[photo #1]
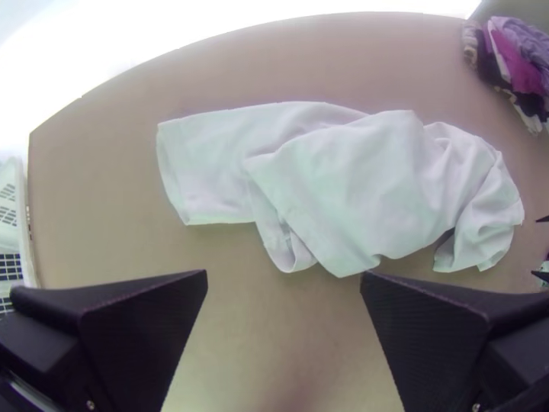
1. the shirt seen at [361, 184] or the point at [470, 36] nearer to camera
the shirt seen at [361, 184]
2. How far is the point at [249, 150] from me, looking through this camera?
about 33.8 centimeters
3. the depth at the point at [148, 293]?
about 6.7 centimeters
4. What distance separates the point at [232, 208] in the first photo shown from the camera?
about 32.1 centimeters
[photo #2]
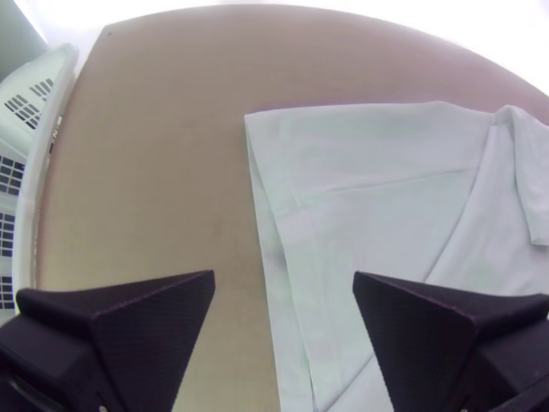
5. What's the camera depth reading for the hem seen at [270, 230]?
about 21.3 centimeters
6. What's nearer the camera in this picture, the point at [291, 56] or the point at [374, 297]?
the point at [374, 297]
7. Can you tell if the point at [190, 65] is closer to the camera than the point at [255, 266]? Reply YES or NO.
NO
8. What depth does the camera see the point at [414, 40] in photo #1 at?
about 41.7 centimeters
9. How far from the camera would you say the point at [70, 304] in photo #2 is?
about 4.5 centimeters
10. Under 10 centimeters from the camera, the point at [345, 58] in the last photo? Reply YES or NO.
NO
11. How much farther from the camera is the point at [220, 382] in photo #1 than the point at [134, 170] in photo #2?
6.8 centimeters
